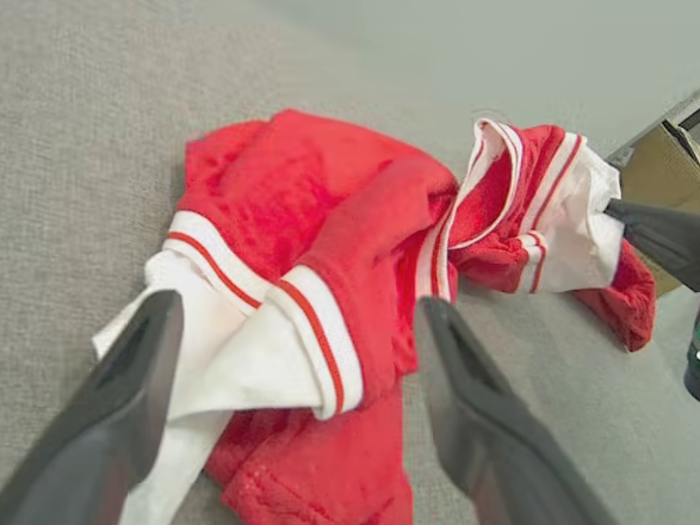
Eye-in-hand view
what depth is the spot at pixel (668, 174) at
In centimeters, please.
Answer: The depth is 120.6cm.
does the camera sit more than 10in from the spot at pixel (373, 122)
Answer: yes
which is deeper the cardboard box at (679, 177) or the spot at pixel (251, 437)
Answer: The cardboard box at (679, 177) is the farther one.
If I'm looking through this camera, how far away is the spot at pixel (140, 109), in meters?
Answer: 0.265m from the camera.
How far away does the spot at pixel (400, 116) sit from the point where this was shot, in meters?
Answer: Depth: 0.466m.
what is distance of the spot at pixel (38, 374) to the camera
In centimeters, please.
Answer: Maybe 17.0cm.
